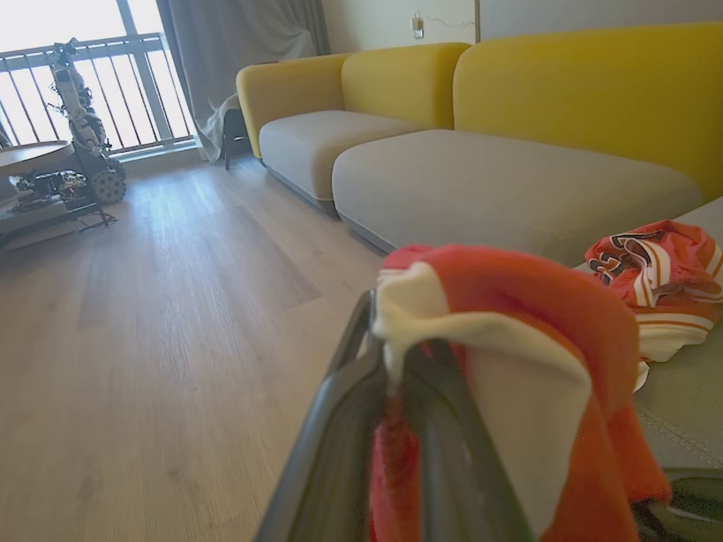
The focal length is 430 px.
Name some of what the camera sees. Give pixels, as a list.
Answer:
- fabric (515,360)

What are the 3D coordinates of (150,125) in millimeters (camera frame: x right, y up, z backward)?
(-1754, 1212, -3693)

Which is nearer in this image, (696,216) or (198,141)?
(696,216)

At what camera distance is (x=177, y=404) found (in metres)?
1.066

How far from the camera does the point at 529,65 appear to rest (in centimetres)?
135.3

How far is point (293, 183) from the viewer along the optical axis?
231.4cm

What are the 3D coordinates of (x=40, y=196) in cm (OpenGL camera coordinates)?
(-173.5, 40.6, -244.5)

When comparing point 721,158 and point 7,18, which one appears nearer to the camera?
point 721,158

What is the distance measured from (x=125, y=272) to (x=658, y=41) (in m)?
2.001

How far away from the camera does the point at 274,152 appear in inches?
99.44

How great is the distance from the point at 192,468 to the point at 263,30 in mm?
3520

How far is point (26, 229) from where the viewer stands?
2.296 m

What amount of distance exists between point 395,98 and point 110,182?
193.8 cm

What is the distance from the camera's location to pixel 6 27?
9.681ft

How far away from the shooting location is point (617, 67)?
1.061 m

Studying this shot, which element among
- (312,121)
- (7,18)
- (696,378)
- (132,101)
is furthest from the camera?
(132,101)

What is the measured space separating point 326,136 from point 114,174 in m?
1.752

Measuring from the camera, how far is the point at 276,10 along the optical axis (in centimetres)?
347.1
